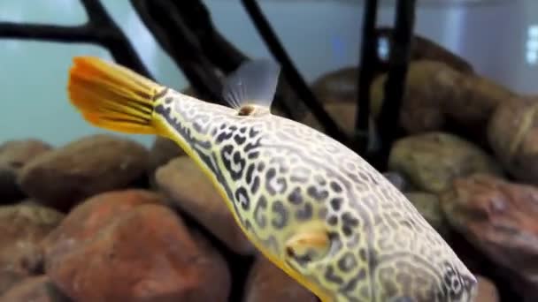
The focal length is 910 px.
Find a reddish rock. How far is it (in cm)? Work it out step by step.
Pixel: (83, 169)
Endpoints: (20, 185), (147, 153)
Size in the image = √((147 - 20)² + (185 - 153)²) = 131 px
Physical size ≈ 10.6 cm
Distance = focal length · physical size / size in the image = 910 · 10.6 / 131 = 73.6 cm
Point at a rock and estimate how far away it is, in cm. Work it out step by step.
Pixel: (444, 99)
Endpoints: (370, 92), (506, 101)
Size in the image = √((506 - 370)² + (101 - 92)²) = 136 px
Physical size ≈ 12.9 cm
Distance = focal length · physical size / size in the image = 910 · 12.9 / 136 = 86.3 cm
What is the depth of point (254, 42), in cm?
96.4
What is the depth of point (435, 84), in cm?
85.5
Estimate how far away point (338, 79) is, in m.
0.948
